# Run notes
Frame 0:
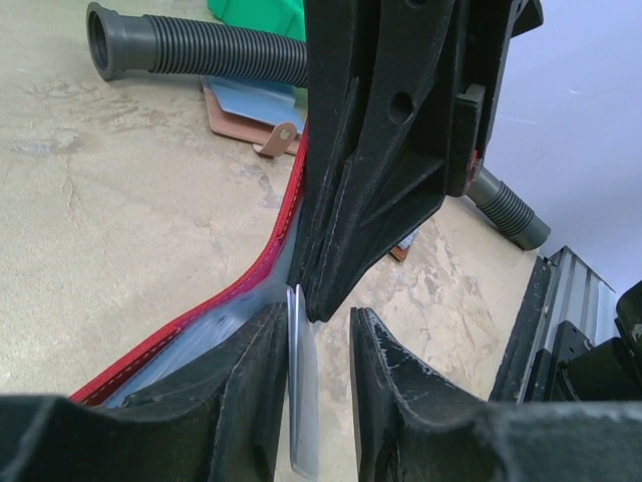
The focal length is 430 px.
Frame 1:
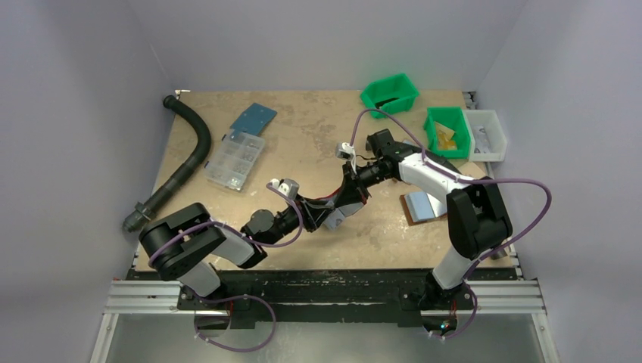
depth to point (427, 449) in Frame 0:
4.3 centimetres
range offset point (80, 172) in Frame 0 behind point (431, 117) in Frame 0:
13.7 centimetres
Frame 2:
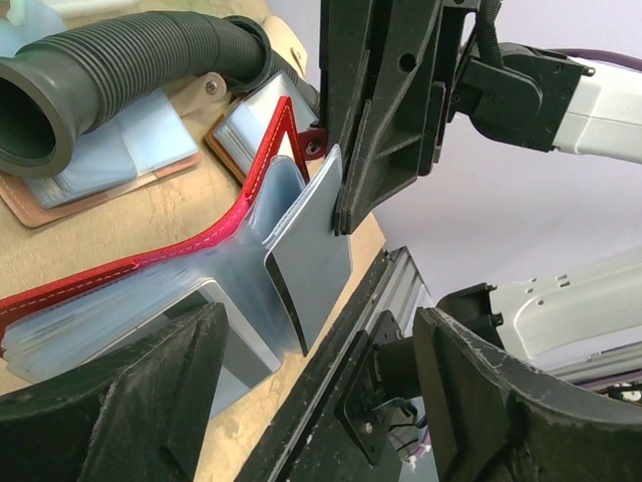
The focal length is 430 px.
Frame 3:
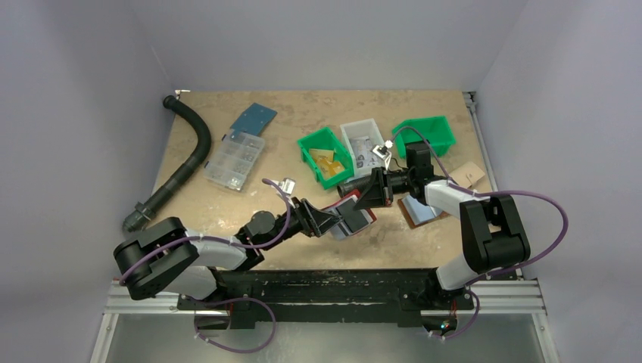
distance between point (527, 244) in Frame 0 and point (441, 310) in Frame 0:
23.8 centimetres
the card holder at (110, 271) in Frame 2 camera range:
12.7 centimetres
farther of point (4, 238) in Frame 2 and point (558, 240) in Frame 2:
point (558, 240) in Frame 2
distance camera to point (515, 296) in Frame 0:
48.8 centimetres
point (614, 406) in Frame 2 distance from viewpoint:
6.4 centimetres
